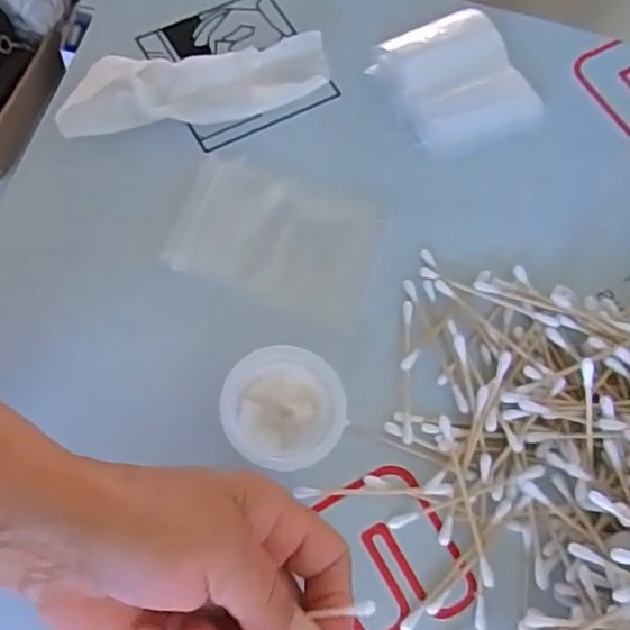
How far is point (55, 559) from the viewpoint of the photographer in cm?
21.3

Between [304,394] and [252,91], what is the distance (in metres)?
0.17

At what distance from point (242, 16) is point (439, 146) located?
0.15 meters

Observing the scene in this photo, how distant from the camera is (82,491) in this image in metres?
0.22

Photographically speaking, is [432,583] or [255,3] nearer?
[432,583]

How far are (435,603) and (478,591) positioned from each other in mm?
21

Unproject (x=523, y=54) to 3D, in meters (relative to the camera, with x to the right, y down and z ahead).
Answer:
(0.123, -0.157, 0.403)

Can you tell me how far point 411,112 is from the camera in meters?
0.38

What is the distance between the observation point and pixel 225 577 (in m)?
0.22

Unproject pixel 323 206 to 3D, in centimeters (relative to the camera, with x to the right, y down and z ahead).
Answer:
(0.3, -6.0, 35.8)

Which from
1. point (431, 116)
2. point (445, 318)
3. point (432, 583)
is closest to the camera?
point (432, 583)

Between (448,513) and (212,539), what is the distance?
5.19 inches

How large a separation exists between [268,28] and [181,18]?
0.05 m

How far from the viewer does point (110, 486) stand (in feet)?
0.72

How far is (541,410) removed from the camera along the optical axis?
31.8cm

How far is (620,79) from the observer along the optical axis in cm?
41.8

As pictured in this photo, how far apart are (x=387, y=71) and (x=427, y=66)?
22mm

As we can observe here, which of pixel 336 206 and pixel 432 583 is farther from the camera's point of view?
pixel 336 206

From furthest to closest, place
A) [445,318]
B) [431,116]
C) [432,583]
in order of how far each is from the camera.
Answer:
[431,116] > [445,318] > [432,583]

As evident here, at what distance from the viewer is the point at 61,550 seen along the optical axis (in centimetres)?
21.2

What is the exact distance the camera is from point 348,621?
250 mm

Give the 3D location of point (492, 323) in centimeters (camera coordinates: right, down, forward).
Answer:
(8.8, 0.4, 34.4)
